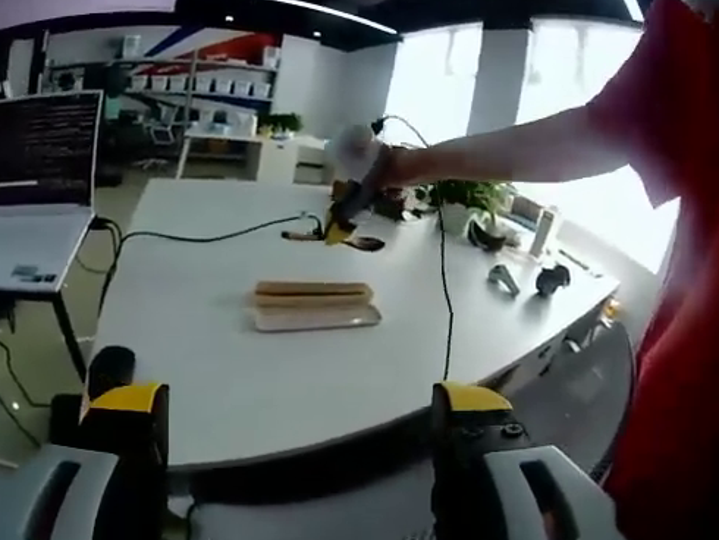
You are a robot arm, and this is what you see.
depth of the surface at (x=301, y=55) ... 4.43 meters.
the surface at (x=220, y=168) observed depth ... 3.95 meters.
closer to viewer the surface at (x=104, y=348) vs the surface at (x=192, y=112) ... The surface at (x=104, y=348).
depth order the surface at (x=273, y=63) vs the surface at (x=550, y=239) - farther ... The surface at (x=273, y=63).
